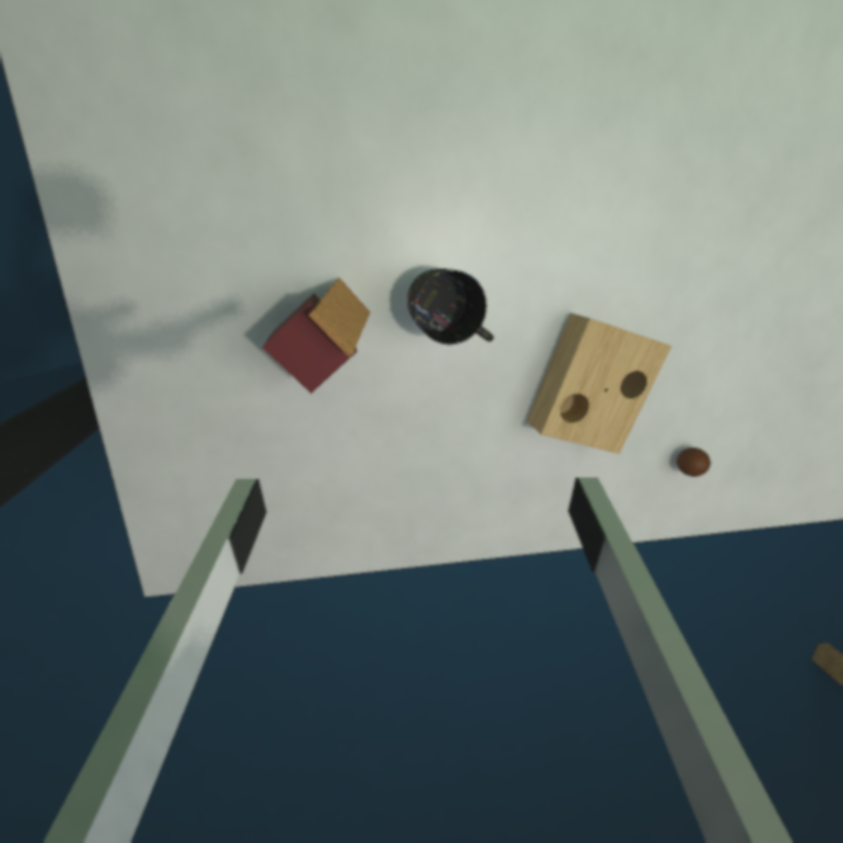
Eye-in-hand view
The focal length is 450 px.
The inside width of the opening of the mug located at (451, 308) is 3 inches.
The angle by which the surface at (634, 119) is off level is 0 deg.
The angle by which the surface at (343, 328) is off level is 73 deg.
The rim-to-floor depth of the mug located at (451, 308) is 3 inches.
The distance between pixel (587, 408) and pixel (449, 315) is 8 inches.
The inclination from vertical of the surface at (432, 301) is 90 deg.
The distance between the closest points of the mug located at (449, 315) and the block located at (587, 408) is 4 inches.
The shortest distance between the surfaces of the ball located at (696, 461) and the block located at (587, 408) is 5 inches.
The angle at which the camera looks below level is 66 deg.
